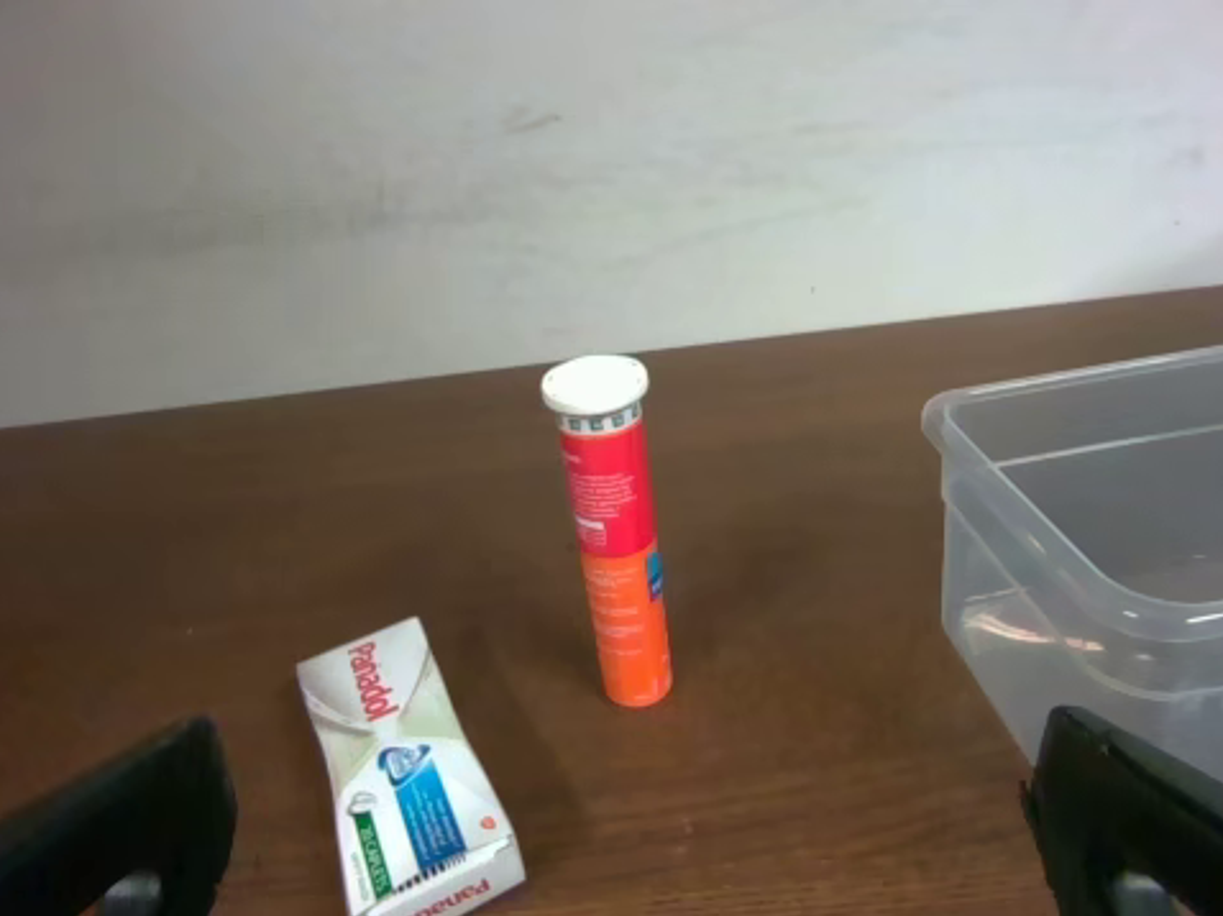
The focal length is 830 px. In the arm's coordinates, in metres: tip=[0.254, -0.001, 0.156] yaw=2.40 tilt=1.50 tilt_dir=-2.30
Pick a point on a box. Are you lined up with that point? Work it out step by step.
Box: pixel (405, 773)
Spot straight below the gripper: below the picture
Gap right in the picture ≈ -0.089 m
Gap up in the picture ≈ 0.115 m
Picture right, in the arm's axes = (cos(yaw), sin(yaw)) = (cos(2.40), sin(2.40)) = (-0.737, 0.675)
Picture up, in the arm's axes = (-sin(yaw), cos(yaw)) = (-0.675, -0.737)
Move = gap right · picture right + gap up · picture up = -0.089 · (-0.737, 0.675) + 0.115 · (-0.675, -0.737) = (-0.012, -0.145) m
New position = tip + move = (0.254, -0.001) + (-0.012, -0.145) = (0.242, -0.146) m
Length of the move = √((-0.012)² + (-0.145)²) = 0.145 m
Lined up (within 0.02 m)? 0.145 ≥ 0.02, so no
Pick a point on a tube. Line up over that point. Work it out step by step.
Tube: pixel (617, 533)
Spot straight below the gripper: below the picture
Gap right in the picture ≈ -0.016 m
Gap up in the picture ≈ 0.170 m
Picture right, in the arm's axes = (cos(yaw), sin(yaw)) = (cos(2.40), sin(2.40)) = (-0.737, 0.675)
Picture up, in the arm's axes = (-sin(yaw), cos(yaw)) = (-0.675, -0.737)
Move = gap right · picture right + gap up · picture up = -0.016 · (-0.737, 0.675) + 0.170 · (-0.675, -0.737) = (-0.103, -0.136) m
New position = tip + move = (0.254, -0.001) + (-0.103, -0.136) = (0.151, -0.137) m
Length of the move = √((-0.103)² + (-0.136)²) = 0.171 m
Lined up before moving (within 0.02 m)? 0.171 ≥ 0.02, so no
